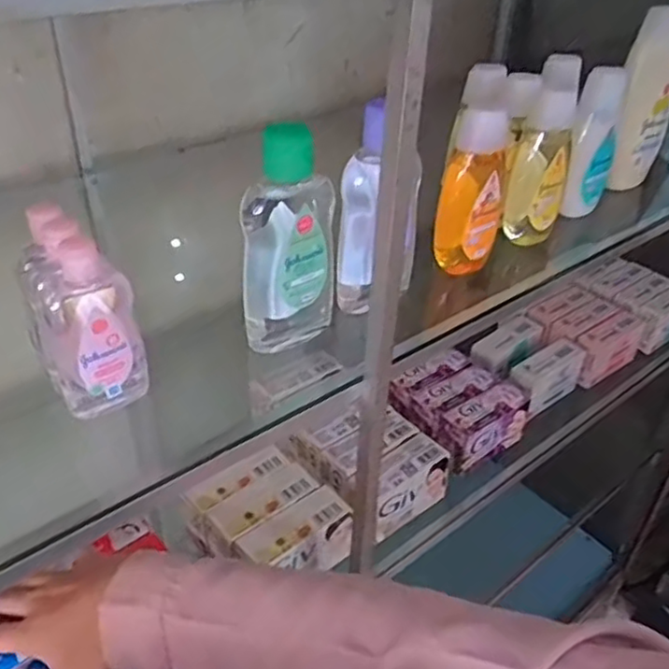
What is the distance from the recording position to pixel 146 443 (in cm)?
83.3

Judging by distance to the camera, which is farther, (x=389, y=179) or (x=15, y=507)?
(x=15, y=507)

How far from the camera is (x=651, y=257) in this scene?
954 mm

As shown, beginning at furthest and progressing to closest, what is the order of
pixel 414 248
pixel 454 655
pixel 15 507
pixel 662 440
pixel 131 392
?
pixel 662 440 > pixel 15 507 > pixel 414 248 > pixel 131 392 > pixel 454 655

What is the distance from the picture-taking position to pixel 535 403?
68.1cm

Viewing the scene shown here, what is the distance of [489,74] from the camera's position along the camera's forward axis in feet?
1.693

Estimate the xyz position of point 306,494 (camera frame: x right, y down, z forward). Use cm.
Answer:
(-2.3, 13.0, 54.0)

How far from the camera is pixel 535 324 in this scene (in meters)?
0.757

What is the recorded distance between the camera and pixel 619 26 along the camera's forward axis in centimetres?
59.8

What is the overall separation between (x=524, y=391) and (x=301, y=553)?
29.0cm

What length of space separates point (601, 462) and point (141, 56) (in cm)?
89.9

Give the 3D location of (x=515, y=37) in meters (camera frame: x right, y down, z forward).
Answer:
(0.254, -0.416, 0.937)

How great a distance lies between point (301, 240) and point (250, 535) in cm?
24.9

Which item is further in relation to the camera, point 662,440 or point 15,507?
point 662,440

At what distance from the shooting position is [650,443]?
1.025 metres

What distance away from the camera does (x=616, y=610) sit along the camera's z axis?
1.217 meters

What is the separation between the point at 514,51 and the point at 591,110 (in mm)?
469

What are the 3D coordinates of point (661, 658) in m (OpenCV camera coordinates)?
(0.136, 0.135, 0.278)

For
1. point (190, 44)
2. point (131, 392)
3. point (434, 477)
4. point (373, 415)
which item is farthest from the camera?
point (190, 44)

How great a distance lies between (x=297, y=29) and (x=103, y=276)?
53.8 centimetres

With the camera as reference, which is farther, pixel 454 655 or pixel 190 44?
pixel 190 44

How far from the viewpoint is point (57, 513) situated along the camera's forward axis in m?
0.833

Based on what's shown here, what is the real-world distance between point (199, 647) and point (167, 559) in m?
0.057
